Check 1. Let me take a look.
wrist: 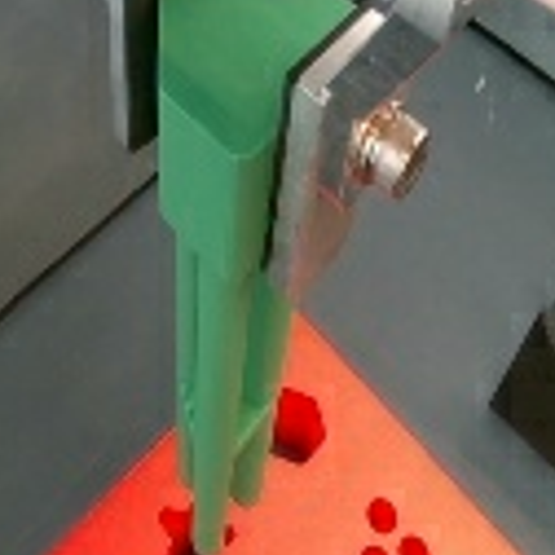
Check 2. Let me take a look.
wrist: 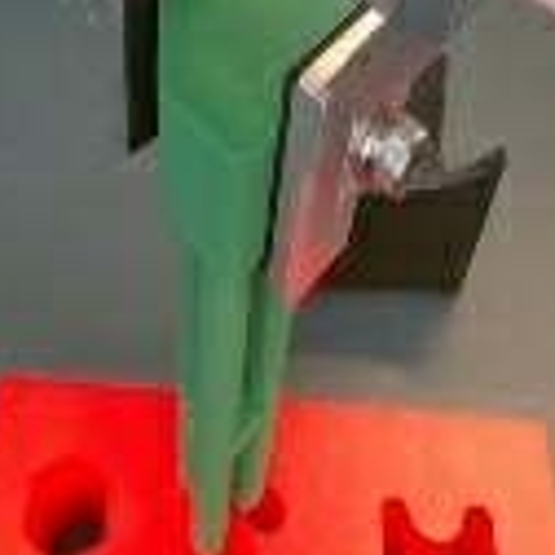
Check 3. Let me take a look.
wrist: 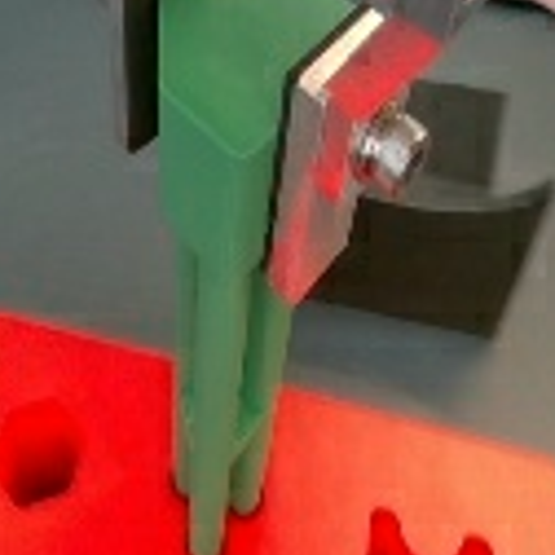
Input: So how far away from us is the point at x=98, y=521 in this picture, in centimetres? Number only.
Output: 23.4
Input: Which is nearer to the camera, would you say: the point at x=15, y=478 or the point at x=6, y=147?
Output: point at x=15, y=478
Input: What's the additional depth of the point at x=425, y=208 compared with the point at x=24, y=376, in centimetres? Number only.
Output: 5.9
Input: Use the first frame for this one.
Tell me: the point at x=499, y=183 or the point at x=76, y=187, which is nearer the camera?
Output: point at x=76, y=187
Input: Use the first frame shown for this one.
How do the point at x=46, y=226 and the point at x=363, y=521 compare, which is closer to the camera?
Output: point at x=363, y=521
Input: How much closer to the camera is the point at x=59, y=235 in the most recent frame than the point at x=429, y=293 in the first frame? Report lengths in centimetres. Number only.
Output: 11.9
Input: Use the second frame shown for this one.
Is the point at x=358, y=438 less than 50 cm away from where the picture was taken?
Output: yes
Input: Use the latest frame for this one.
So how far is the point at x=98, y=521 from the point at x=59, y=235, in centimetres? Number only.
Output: 16.7
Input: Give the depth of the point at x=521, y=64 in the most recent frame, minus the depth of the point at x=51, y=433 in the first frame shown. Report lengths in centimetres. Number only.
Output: 8.0
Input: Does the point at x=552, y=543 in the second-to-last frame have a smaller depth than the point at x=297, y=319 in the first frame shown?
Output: yes
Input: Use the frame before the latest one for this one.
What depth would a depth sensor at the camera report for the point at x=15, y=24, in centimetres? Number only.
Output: 46.8
